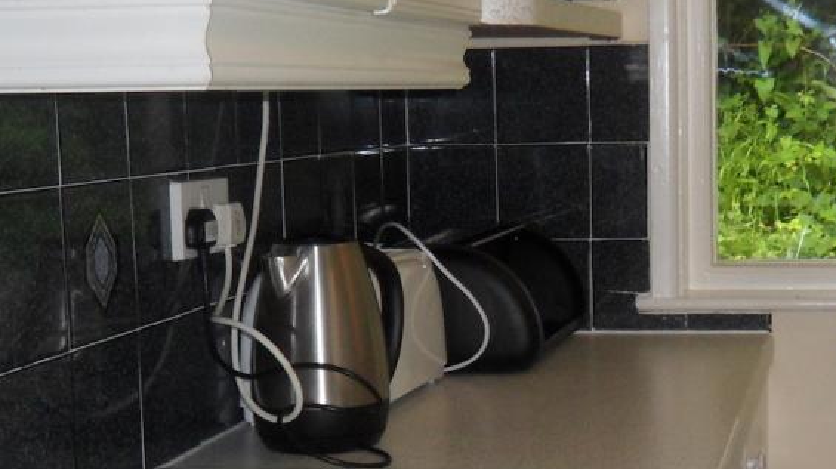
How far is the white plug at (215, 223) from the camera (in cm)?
192.2
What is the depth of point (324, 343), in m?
1.829
